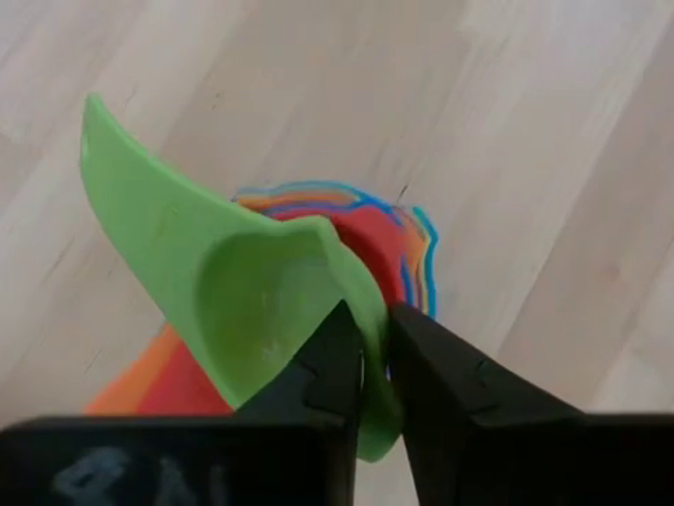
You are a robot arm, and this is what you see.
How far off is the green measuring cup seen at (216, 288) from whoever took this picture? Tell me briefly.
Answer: The green measuring cup seen at (216, 288) is at a depth of 105 mm.
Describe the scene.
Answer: A black gripper pinches the edge of a green cup-like item above a light wooden surface. Beneath it is a stack of similar-looking pieces in red, orange, blue and other colours.
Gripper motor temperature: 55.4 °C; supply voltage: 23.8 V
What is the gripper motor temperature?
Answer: 55.4 °C
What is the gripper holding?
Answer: It is gripping the rim of a green, flexible-looking cup with a pointed end.
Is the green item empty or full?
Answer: Empty
